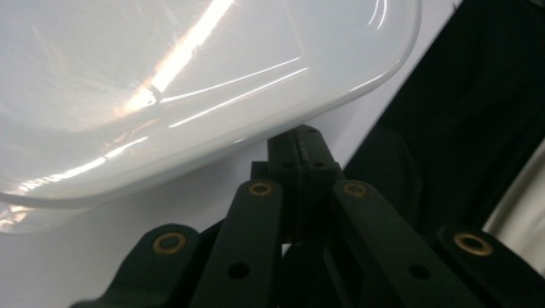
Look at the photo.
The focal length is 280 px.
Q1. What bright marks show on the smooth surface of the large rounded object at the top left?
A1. streaks of reflected light

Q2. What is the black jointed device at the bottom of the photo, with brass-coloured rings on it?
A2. a robot gripper

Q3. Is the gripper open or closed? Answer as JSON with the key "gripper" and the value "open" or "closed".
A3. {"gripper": "closed"}

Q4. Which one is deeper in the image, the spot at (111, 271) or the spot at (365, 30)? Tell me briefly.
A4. Probably the spot at (365, 30).

